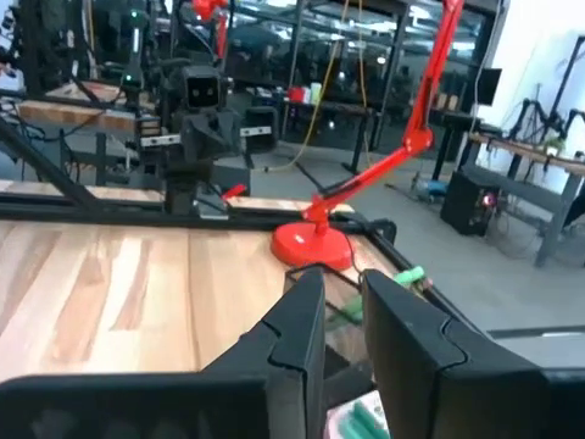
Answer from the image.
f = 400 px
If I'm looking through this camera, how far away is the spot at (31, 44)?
1679 mm
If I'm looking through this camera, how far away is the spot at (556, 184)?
3210 mm
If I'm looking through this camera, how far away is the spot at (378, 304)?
90 mm
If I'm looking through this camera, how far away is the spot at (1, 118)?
595 mm
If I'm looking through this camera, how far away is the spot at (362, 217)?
845 mm
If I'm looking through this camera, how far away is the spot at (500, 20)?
4474 mm
